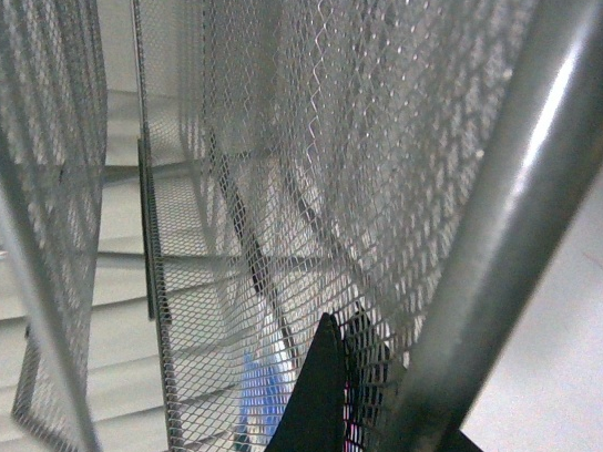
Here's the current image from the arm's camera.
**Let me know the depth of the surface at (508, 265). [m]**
0.100 m

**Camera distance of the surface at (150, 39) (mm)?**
329 mm

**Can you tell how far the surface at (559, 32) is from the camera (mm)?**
83 mm

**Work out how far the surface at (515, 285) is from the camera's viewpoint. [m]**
0.105 m

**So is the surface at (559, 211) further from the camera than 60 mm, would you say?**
yes

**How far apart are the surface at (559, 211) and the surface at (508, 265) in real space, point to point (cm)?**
1.8 cm

